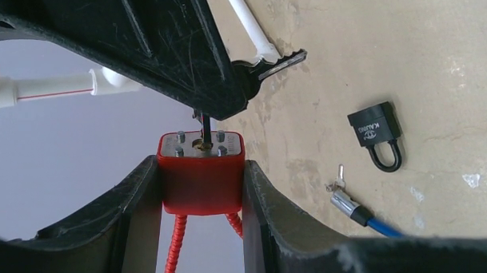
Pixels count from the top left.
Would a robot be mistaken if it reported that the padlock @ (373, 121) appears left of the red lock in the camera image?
Yes.
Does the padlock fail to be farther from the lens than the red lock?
No.
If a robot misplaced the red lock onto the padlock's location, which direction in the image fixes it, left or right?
Left.
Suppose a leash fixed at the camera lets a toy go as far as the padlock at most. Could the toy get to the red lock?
Yes.
